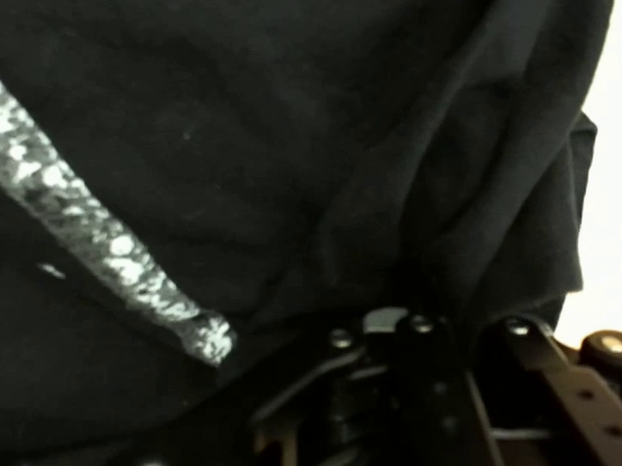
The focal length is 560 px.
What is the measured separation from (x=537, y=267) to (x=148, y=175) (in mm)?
104

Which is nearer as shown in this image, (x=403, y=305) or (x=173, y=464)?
(x=173, y=464)

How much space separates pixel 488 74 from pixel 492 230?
4.1 centimetres

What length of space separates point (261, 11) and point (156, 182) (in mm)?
51

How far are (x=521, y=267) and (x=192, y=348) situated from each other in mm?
91

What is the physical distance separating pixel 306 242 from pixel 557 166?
0.07 m

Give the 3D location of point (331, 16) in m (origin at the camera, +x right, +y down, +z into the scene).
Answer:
(0.005, -0.057, 0.147)

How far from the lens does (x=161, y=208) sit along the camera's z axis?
146mm

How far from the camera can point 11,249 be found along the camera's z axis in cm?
14.5

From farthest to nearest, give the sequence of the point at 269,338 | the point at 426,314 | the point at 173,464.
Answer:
1. the point at 269,338
2. the point at 426,314
3. the point at 173,464

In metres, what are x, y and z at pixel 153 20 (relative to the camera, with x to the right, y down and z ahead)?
(-0.038, -0.052, 0.139)

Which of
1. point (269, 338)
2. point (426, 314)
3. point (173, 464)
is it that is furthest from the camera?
point (269, 338)

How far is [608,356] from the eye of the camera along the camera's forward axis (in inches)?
4.43

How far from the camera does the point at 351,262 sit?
149mm

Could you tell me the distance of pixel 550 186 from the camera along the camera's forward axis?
0.15 m

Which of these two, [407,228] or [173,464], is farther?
[407,228]

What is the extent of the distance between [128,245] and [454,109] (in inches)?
3.65

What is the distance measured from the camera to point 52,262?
14.5 cm

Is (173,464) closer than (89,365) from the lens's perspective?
Yes

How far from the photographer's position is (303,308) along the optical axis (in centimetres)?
15.2

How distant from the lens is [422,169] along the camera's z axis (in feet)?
0.49

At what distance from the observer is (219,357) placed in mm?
154

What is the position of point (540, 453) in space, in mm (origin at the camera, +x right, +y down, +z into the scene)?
(37, 36, 88)
